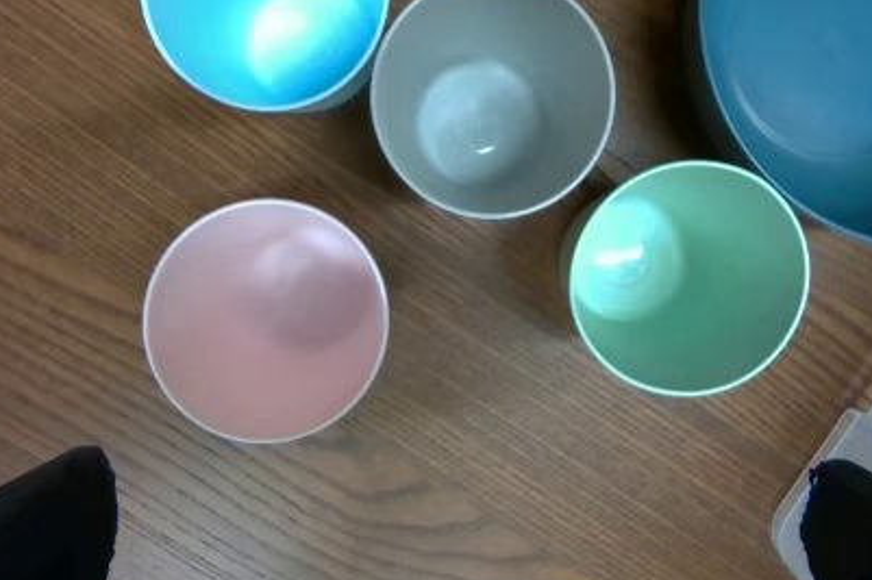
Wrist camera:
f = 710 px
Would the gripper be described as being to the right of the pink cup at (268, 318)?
Yep.
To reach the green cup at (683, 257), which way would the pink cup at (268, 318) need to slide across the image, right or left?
Right.
